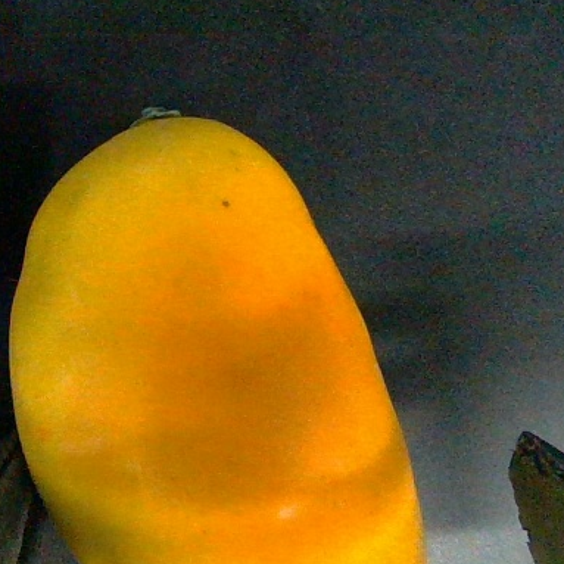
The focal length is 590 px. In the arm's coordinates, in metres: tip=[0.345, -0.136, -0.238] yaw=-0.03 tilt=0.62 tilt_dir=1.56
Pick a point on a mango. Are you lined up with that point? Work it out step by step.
Mango: at (211, 398)
Where the gripper would land if it went straight down: (255, 447)
Offset right in the picture: about -0.008 m
Offset up in the picture: about 0.010 m
Picture right, in the arm's axes = (cos(yaw), sin(yaw)) = (cos(-0.03), sin(-0.03)) = (1.000, -0.030)
Picture up, in the arm's axes = (-sin(yaw), cos(yaw)) = (0.030, 1.000)
Move = offset right * picture right + offset up * picture up = -0.008 * (1.000, -0.030) + 0.010 * (0.030, 1.000) = (-0.008, 0.010) m
New position = tip + move = (0.345, -0.136) + (-0.008, 0.010) = (0.337, -0.126) m
Length of the move = sqrt((-0.008)^2 + 0.010^2) = 0.013 m
Lined up (within 0.02 m)? 0.013 < 0.02, so yes
